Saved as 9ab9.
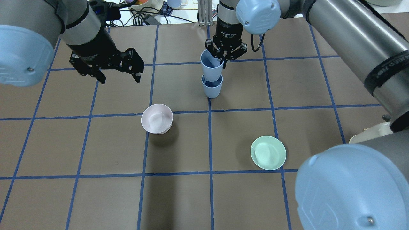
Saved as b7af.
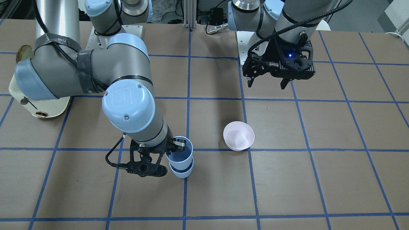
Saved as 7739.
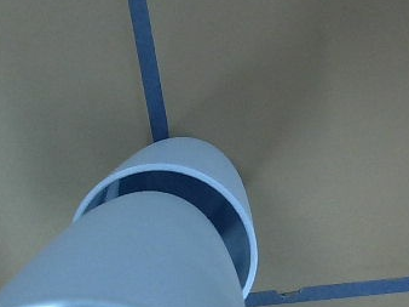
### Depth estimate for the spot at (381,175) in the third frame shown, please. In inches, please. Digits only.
12.5

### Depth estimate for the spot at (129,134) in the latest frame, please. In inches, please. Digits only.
12.8

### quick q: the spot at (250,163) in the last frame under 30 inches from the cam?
Yes.

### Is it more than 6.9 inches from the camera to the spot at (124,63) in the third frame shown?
Yes.

